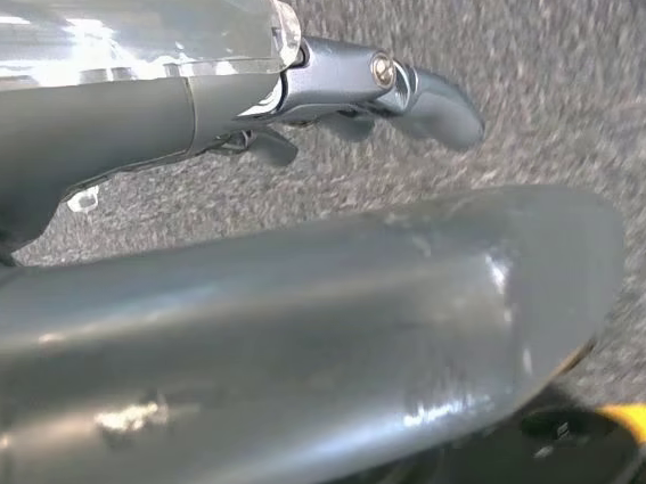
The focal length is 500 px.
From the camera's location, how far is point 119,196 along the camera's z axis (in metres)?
0.740

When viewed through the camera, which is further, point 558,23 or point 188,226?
point 188,226

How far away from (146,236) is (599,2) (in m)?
0.625

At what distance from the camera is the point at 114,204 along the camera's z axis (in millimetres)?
744

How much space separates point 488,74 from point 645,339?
31.4 centimetres

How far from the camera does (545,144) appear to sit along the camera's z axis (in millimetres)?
495

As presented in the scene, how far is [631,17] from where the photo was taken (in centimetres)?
45.0

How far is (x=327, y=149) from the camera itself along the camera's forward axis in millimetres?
595

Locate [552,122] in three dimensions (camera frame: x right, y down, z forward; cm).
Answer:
(23.2, -12.1, 49.0)

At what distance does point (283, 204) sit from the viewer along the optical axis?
2.064 ft

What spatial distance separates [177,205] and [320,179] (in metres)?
0.223

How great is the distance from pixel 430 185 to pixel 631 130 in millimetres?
204

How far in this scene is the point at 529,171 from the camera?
0.504 metres

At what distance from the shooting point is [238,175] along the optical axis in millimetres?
651

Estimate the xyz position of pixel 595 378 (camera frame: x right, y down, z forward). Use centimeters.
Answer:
(28.6, 14.4, 49.8)

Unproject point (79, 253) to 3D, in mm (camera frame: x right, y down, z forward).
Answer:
(-380, 18, 787)

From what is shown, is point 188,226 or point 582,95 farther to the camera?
point 188,226

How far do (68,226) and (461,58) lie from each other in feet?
2.071

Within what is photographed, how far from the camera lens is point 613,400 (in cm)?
49.2

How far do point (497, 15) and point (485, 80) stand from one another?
0.065m
